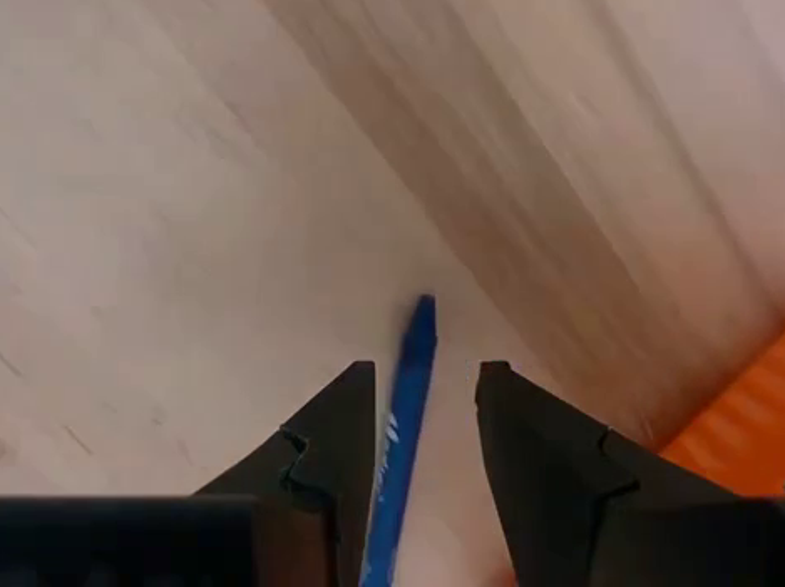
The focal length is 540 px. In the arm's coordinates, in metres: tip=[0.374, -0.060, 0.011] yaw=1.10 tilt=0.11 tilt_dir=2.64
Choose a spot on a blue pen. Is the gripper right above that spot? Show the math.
Blue pen: at (402, 405)
Where the gripper would land: (427, 358)
Error right in the image ≈ -0.005 m
Error up in the image ≈ -0.012 m
Image right, in the arm's axes = (cos(yaw), sin(yaw)) = (cos(1.10), sin(1.10)) = (0.454, 0.891)
Image up, in the arm's axes = (-sin(yaw), cos(yaw)) = (-0.891, 0.454)
Move = error right × image right + error up × image up = -0.005 × (0.454, 0.891) + (-0.012) × (-0.891, 0.454) = (0.008, -0.010) m
Goal = tip + move = (0.374, -0.060) + (0.008, -0.010) = (0.382, -0.070) m
Length of the move = √(0.008² + (-0.010)²) = 0.013 m
Lined up (within 0.02 m)? 0.013 < 0.02, so yes
